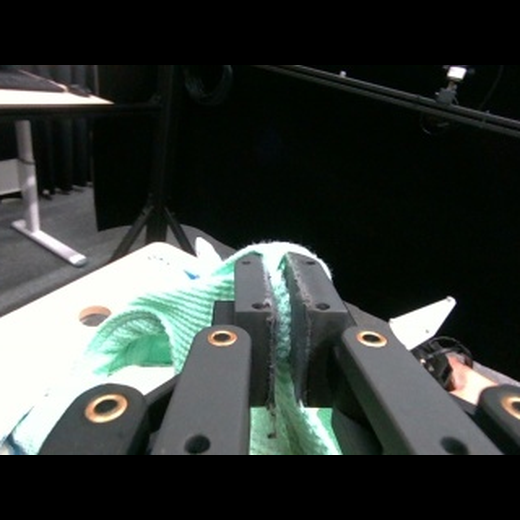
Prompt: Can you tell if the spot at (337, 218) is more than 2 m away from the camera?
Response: No

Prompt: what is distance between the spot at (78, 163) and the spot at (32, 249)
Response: 0.83 m

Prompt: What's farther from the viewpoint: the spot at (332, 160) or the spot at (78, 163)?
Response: The spot at (78, 163)

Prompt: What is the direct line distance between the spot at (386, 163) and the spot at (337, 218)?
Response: 0.26 m

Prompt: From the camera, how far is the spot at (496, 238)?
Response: 1.12 m

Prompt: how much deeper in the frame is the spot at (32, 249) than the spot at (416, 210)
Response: 0.47 m

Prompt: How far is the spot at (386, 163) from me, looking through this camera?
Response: 1.21 m

